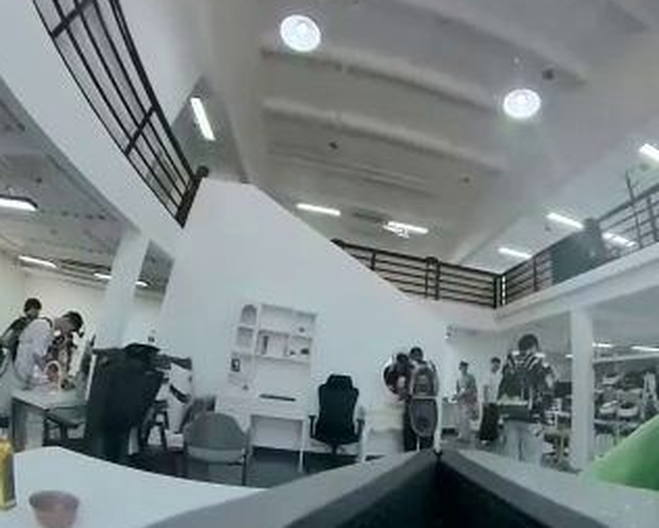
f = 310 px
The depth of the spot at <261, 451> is 11.4 feet.
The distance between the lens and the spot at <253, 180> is 19.8 feet.
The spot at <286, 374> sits 11.7 feet from the camera.
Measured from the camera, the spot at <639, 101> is 8.7 feet away.
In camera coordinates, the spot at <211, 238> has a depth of 13.4 feet.
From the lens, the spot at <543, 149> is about 14.3 feet away.
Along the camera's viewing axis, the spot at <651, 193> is 7.9 feet out.
